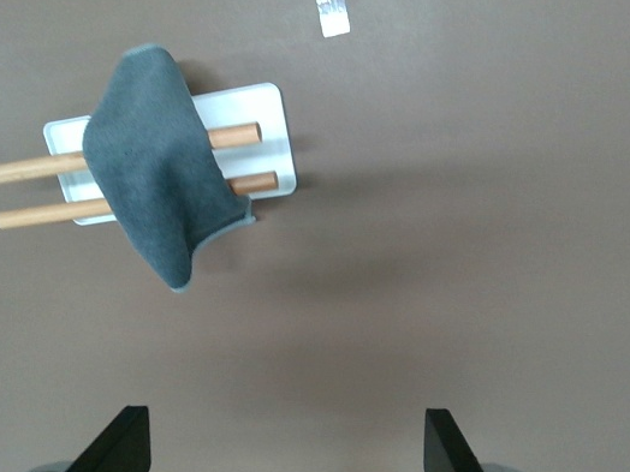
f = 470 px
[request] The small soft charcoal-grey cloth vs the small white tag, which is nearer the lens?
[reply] That's the small soft charcoal-grey cloth.
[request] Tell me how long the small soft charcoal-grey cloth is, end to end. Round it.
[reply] Maybe 15cm.
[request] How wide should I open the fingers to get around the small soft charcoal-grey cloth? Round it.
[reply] Best guess: 8cm.
